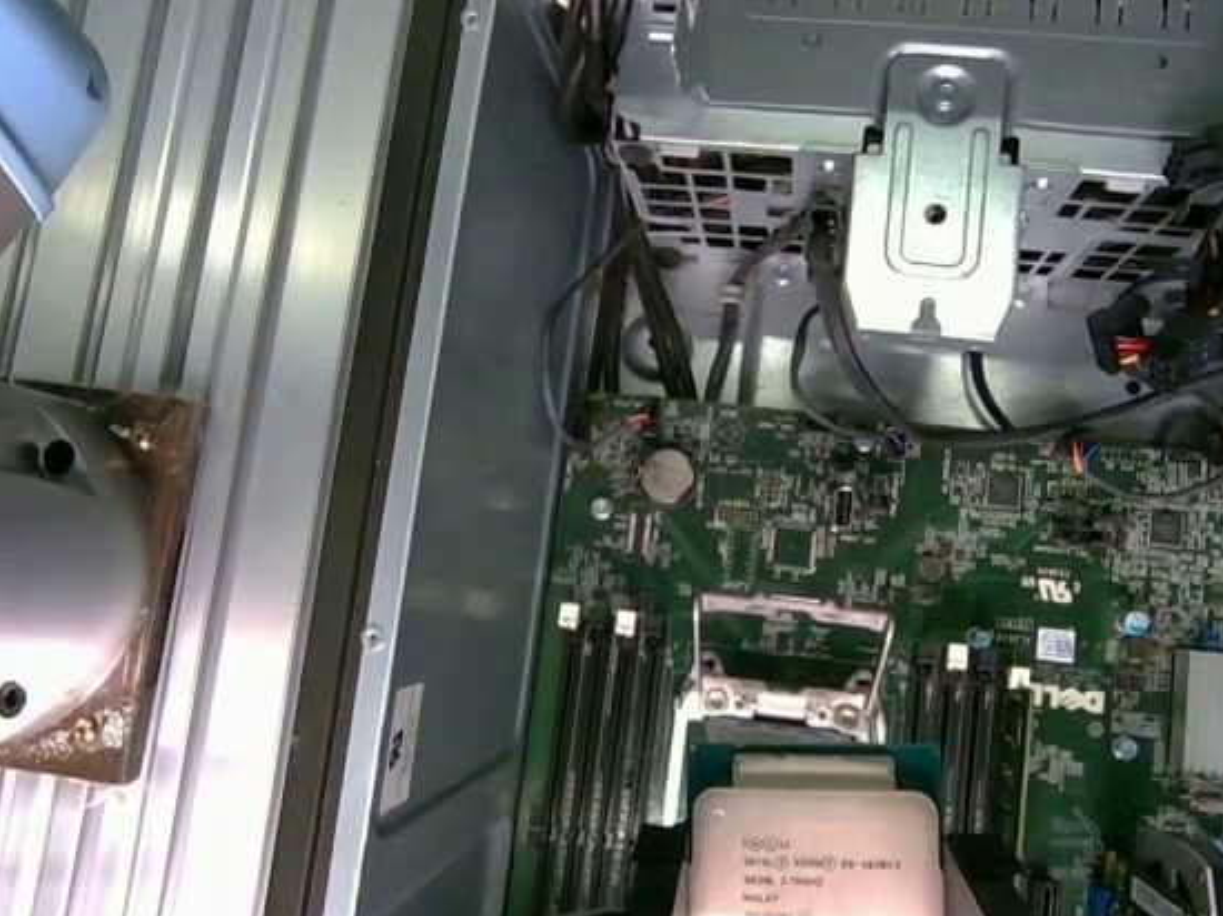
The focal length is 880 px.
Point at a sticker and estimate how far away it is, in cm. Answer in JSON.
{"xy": [401, 777], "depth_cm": 21.8}
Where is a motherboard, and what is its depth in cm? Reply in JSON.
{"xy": [1150, 681], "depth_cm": 30.7}
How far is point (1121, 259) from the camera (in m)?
0.308
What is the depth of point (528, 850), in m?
0.316
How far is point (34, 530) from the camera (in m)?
0.309
